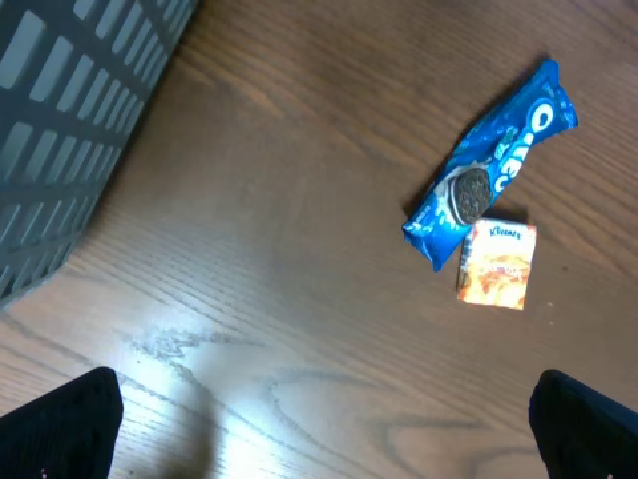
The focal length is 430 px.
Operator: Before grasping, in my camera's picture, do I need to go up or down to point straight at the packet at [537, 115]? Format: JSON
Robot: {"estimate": "up"}
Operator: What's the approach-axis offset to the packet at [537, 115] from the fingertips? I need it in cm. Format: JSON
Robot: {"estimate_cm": 27.7}
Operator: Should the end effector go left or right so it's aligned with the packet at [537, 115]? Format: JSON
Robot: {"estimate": "right"}
